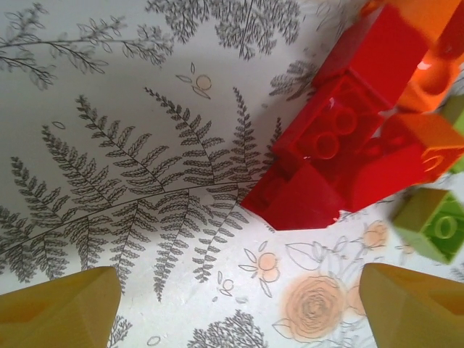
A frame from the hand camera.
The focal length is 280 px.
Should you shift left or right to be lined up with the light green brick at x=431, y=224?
right

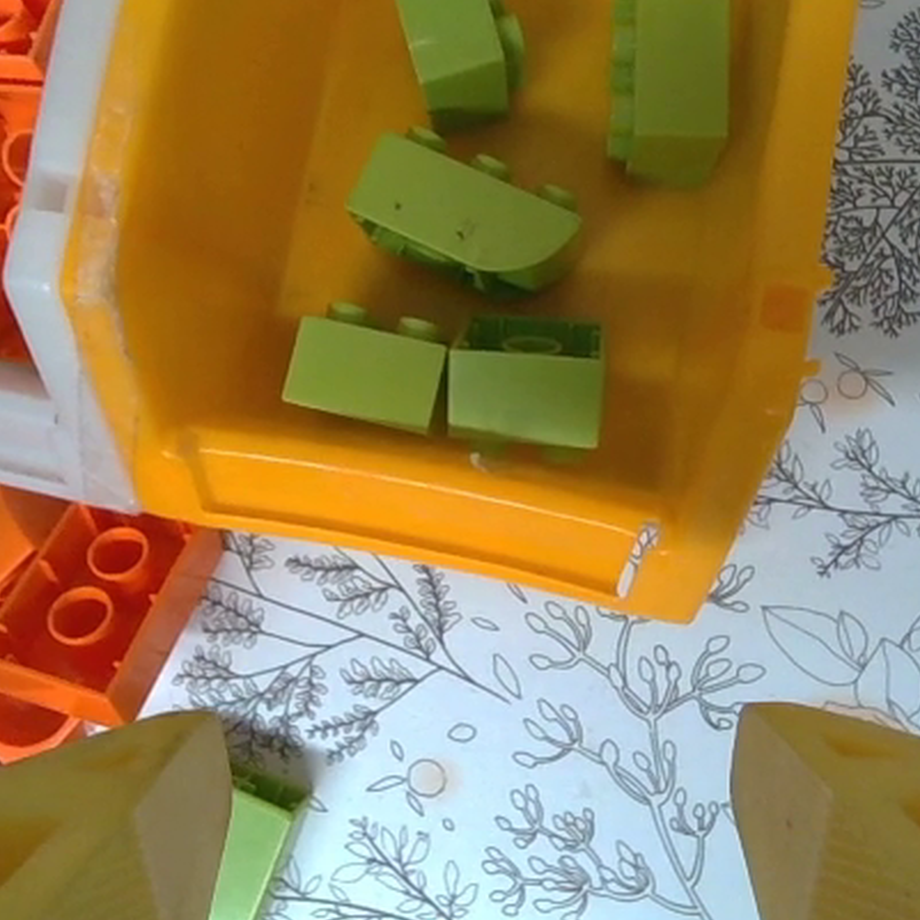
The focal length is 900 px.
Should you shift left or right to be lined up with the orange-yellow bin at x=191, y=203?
left

